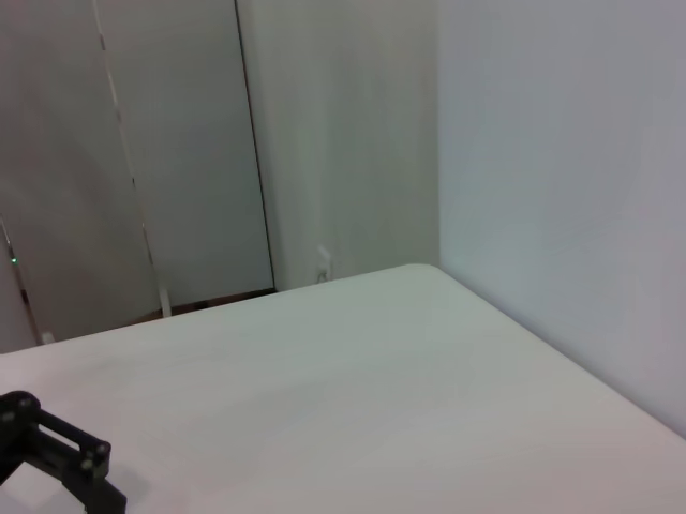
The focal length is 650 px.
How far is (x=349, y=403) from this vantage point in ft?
1.734

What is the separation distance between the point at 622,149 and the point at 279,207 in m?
1.492

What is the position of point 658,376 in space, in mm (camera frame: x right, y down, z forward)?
(222, 85, 472)

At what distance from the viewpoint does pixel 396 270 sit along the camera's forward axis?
760mm

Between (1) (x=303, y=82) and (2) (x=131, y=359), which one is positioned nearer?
(2) (x=131, y=359)

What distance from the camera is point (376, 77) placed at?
1096mm

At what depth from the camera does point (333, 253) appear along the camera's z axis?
1.516m

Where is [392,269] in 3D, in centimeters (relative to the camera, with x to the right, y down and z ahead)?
(5.0, 1.3, 76.7)

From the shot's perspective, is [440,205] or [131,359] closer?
[131,359]

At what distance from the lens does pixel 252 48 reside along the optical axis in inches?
70.41

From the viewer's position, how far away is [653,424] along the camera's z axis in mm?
468

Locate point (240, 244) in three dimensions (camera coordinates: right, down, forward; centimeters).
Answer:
(-35.8, -4.6, 211.6)

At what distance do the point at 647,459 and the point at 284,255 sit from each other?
1581 millimetres

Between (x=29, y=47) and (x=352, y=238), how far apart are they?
1099mm

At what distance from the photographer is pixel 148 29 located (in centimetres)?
182.7

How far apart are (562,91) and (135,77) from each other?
1.615 m

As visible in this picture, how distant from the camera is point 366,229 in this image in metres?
1.298

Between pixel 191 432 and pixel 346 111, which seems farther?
pixel 346 111

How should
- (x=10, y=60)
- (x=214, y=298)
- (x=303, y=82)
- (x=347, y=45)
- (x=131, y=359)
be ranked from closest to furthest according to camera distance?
(x=131, y=359) < (x=347, y=45) < (x=303, y=82) < (x=10, y=60) < (x=214, y=298)

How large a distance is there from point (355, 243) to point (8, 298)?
1195mm

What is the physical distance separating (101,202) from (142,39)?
501 millimetres

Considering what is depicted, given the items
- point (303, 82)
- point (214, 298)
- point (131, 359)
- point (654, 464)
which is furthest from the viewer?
point (214, 298)

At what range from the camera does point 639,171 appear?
451 mm
